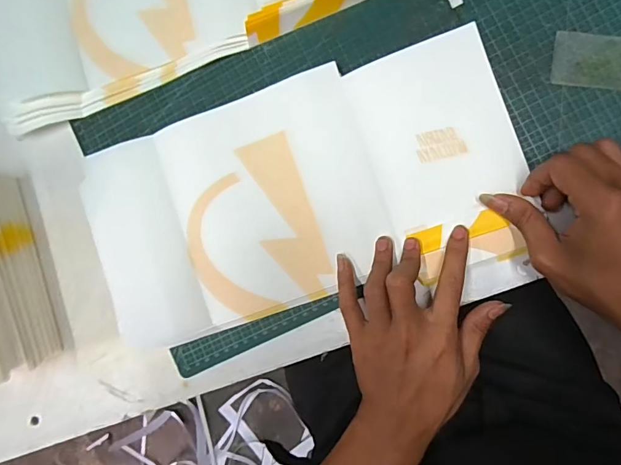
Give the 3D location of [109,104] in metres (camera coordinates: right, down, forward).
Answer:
(-0.185, -0.120, 0.413)

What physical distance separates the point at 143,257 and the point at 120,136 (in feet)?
0.378

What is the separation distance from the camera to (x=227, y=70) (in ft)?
1.248

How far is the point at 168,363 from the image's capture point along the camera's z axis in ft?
1.311

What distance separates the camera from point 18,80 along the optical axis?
17.28 inches

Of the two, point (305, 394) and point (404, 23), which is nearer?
point (404, 23)

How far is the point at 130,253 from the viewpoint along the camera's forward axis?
387mm

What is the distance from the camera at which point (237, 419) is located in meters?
1.129

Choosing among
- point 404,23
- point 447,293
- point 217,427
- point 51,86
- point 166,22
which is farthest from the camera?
point 217,427

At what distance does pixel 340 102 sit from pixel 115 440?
3.995 ft

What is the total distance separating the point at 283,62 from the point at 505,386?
360 millimetres

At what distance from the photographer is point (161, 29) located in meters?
0.386

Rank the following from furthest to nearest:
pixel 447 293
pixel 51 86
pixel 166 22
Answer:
pixel 51 86 → pixel 166 22 → pixel 447 293

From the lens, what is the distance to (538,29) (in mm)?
313

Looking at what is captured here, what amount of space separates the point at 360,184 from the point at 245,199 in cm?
10.0

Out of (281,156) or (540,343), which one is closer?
(281,156)

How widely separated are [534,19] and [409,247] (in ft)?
0.680

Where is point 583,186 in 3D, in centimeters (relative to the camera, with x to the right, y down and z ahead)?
(17.3, -2.9, 24.9)

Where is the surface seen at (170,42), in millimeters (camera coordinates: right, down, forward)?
(-122, -170, 384)

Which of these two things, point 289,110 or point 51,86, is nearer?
point 289,110

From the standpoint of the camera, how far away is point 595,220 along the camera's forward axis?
0.243m

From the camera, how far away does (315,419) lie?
46.7cm

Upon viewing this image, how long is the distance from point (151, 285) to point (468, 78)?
1.050ft
